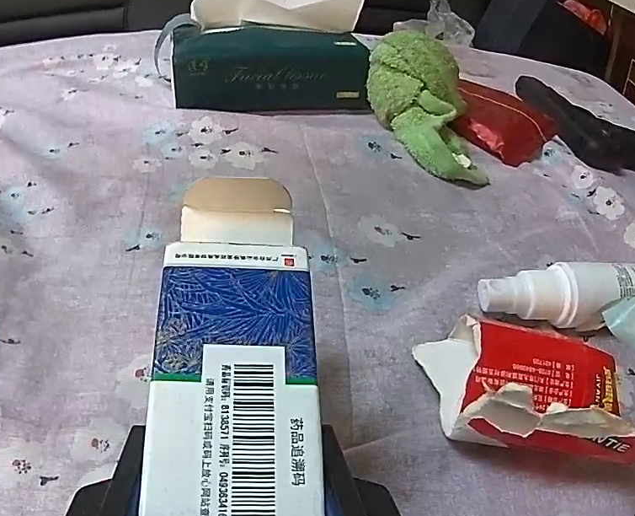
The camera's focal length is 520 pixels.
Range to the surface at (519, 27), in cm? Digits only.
112.3
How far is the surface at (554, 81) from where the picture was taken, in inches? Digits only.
21.3
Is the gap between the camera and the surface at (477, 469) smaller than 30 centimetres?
Yes
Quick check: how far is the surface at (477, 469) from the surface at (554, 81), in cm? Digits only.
52.1
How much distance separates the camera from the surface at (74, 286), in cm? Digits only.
21.3
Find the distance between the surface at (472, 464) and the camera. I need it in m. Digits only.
0.164
